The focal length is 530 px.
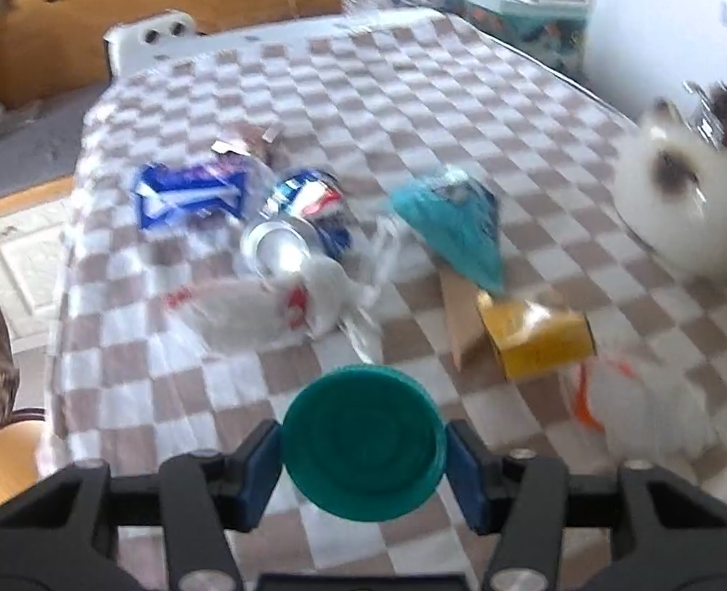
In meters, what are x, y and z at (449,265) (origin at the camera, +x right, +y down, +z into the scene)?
(0.065, -0.023, 0.398)

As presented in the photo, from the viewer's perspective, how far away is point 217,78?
73.9 centimetres

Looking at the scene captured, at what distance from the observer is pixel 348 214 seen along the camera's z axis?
1.543ft

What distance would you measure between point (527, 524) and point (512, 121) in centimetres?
62.2

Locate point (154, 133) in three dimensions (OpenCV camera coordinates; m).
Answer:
(-0.267, -0.208, 0.623)

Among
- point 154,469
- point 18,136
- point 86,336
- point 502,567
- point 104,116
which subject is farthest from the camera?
point 18,136

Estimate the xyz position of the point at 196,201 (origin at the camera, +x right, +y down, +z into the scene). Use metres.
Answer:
(-0.146, -0.082, 0.444)

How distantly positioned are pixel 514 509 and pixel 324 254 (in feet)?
1.021

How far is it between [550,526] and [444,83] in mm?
729

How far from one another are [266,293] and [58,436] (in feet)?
0.551

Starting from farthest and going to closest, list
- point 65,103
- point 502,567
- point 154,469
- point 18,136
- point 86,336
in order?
point 65,103, point 18,136, point 86,336, point 154,469, point 502,567

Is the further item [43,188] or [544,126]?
[43,188]

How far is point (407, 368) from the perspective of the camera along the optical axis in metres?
0.342

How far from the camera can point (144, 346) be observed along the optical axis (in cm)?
35.7

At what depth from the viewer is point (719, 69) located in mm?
926

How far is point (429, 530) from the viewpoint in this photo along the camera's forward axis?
0.258 m

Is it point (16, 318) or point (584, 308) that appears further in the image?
point (16, 318)

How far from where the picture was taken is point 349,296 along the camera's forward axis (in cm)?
35.4

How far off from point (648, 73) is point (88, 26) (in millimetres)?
1582

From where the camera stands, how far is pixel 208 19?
1439mm

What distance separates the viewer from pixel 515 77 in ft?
2.408

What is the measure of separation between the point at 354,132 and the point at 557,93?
320mm
